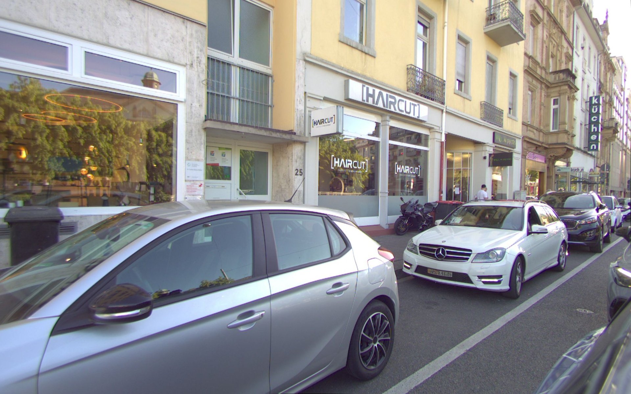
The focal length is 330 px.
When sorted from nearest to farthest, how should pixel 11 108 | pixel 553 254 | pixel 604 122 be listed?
pixel 553 254 → pixel 11 108 → pixel 604 122

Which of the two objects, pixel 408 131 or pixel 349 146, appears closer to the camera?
pixel 408 131

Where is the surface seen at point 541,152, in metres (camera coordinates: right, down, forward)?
(14.25, -2.44, 20.19)

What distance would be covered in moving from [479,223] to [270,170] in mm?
4868

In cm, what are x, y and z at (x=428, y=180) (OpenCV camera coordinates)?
(435, -45, 1216)

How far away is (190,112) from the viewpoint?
6.08 meters

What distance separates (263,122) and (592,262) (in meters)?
8.15

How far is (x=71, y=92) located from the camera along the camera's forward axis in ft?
18.6

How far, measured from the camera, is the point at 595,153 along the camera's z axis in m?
31.7

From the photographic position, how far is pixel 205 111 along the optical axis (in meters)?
6.28

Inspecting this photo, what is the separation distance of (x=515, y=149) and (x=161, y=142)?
47.5ft

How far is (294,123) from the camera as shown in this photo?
7720 mm

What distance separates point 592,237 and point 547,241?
4.36 meters

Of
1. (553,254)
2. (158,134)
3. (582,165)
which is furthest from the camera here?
(582,165)

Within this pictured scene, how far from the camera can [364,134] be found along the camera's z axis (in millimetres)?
9666

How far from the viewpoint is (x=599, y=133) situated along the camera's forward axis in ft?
94.2

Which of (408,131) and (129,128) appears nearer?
(129,128)

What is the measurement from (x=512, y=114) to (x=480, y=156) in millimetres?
3632

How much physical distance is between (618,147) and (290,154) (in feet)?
180

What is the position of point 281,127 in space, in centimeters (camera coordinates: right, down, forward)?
(-72, -155, 797)

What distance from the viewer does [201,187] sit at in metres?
7.12

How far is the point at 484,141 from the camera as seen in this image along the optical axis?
15.2m
